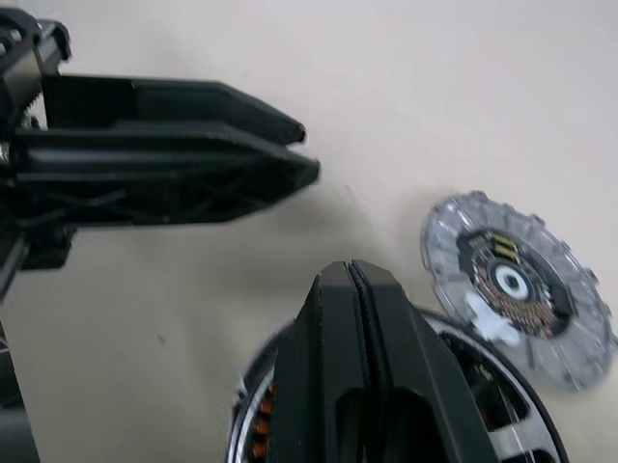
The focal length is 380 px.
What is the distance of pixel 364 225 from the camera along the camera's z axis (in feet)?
0.640

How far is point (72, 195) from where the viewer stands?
8.7 centimetres

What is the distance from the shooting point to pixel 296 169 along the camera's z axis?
103mm

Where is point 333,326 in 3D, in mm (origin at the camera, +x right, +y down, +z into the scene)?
(5, 16, 67)

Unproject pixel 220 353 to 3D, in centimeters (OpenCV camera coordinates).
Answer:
(-3.3, 4.7, 14.9)

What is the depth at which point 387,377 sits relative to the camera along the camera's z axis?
0.195ft

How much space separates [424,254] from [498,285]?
0.115 ft

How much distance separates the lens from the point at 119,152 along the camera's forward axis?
8.7cm

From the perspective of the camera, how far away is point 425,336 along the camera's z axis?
0.215ft

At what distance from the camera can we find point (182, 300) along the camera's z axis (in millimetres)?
161

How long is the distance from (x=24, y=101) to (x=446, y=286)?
143 millimetres

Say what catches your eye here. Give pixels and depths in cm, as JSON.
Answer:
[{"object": "motor housing", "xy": [254, 428], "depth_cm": 11.2}, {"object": "spoked rotor", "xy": [499, 436], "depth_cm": 11.2}]

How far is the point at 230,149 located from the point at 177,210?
0.021 metres

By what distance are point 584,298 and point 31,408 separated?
0.219 meters

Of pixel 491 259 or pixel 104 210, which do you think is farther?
pixel 491 259

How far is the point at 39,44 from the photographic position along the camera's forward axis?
0.340ft

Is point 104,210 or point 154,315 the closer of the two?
point 104,210
